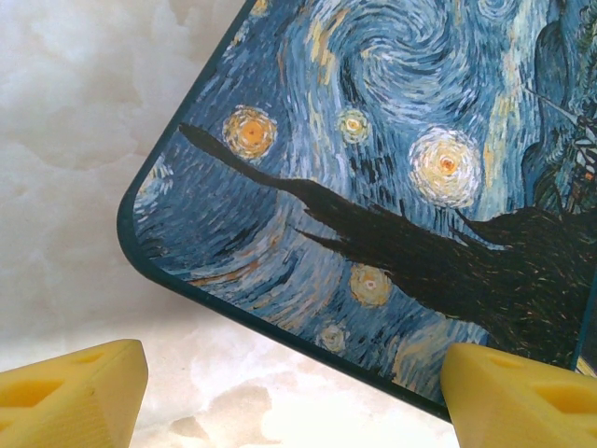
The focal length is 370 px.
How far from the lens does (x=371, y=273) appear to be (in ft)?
0.301

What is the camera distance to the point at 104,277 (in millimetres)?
144

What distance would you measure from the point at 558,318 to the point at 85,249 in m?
0.162

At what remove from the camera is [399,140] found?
0.099 m

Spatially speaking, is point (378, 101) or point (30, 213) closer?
point (378, 101)

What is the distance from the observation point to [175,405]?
0.472ft

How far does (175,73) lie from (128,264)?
0.281 ft

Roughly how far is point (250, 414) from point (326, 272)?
3.68 inches

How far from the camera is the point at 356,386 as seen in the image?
0.535ft

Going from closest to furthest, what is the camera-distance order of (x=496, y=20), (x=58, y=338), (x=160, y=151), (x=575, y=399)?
(x=575, y=399) < (x=160, y=151) < (x=496, y=20) < (x=58, y=338)

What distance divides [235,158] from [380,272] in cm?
4.6

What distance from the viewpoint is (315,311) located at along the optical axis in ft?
0.290

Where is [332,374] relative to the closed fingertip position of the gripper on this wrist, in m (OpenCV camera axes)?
(0.017, 0.031, 0.067)

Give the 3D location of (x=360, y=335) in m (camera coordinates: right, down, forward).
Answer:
(0.017, 0.026, 0.089)

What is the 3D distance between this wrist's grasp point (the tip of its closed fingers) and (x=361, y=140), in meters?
0.060

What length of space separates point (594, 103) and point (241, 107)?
11.3cm

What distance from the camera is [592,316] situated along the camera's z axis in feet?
0.344

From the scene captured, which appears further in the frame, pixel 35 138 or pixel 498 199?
pixel 35 138

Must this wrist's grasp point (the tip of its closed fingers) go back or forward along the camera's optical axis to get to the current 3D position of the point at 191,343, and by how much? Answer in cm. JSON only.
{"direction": "forward", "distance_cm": 5.5}

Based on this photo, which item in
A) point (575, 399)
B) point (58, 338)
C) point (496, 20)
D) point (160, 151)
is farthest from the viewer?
point (58, 338)

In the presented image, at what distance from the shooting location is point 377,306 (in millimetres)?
91

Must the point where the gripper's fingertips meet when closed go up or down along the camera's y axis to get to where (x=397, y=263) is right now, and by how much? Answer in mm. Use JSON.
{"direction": "up", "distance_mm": 25}

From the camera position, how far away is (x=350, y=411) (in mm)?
161

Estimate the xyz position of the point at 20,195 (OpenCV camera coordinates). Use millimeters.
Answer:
(-105, -12, 140)

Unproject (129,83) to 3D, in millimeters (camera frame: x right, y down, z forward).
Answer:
(-70, -61, 156)

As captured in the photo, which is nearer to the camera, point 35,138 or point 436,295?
point 436,295
